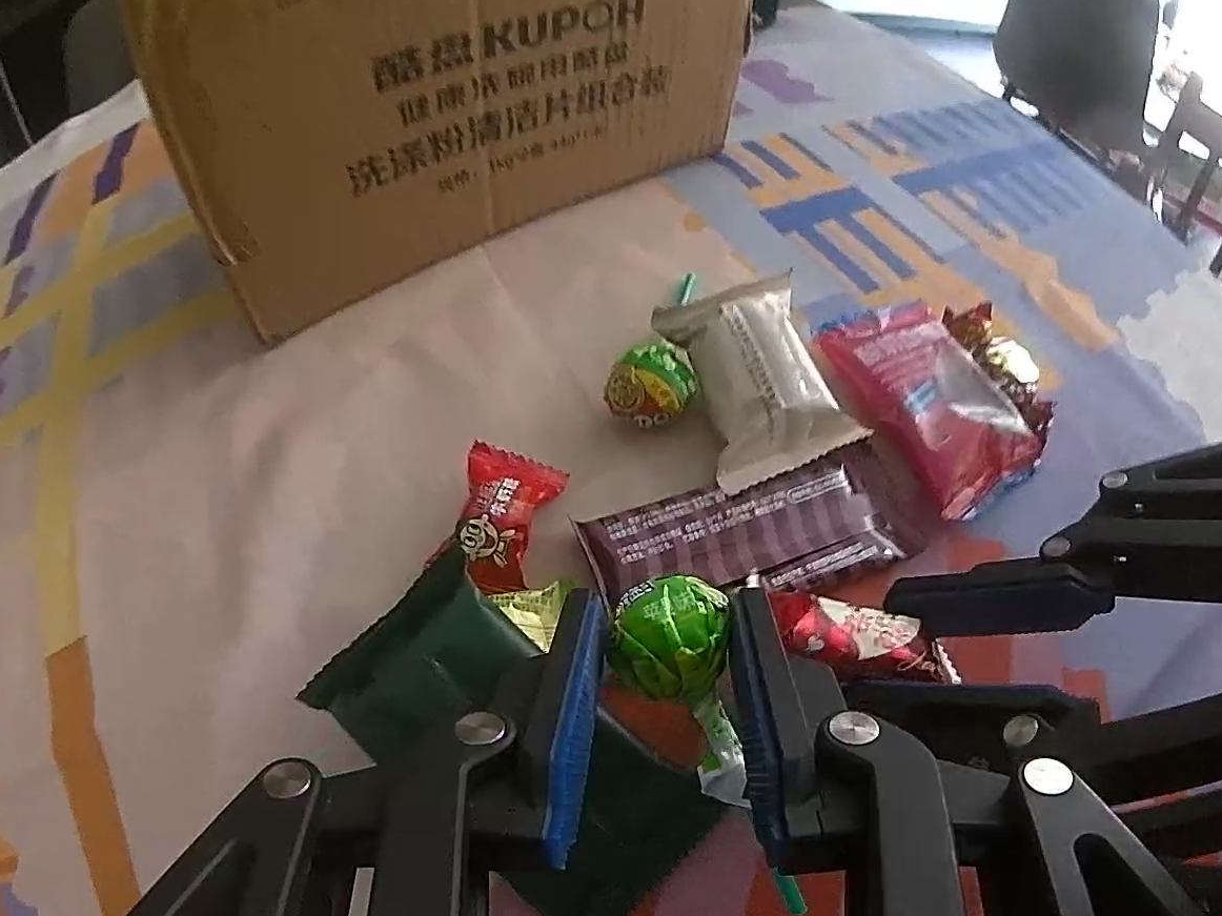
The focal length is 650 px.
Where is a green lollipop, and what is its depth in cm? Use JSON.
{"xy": [669, 623], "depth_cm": 11.4}
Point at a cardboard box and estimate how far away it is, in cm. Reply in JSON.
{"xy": [400, 63], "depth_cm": 16.1}
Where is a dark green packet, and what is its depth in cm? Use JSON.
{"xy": [435, 656], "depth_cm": 13.0}
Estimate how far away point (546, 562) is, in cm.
17.2
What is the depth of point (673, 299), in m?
0.232
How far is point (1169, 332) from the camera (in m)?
0.253
